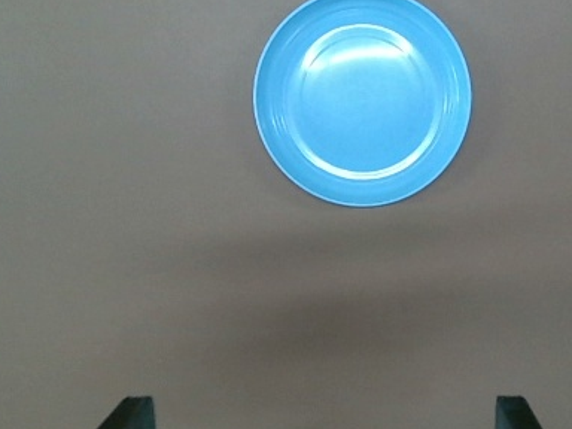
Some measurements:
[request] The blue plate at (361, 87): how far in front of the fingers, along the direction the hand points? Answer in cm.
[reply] Around 38.7 cm forward.
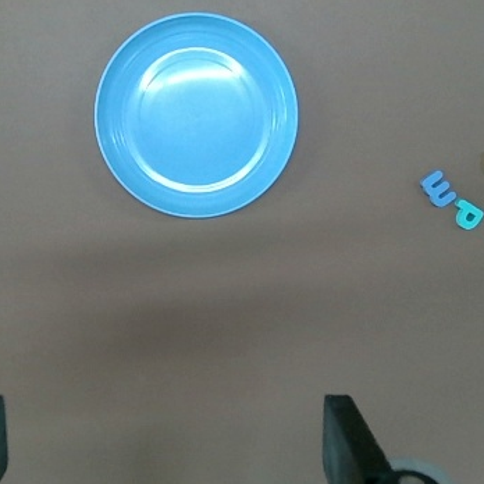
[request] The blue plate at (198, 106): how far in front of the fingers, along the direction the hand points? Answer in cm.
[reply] Around 38.7 cm forward.
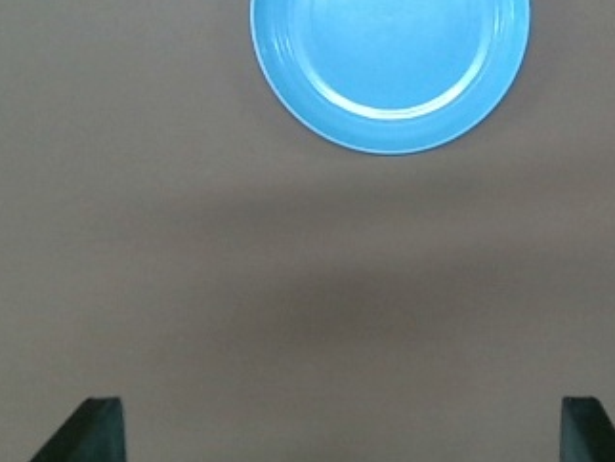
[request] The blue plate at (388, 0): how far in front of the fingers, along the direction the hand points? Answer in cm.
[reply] Around 38.7 cm forward.
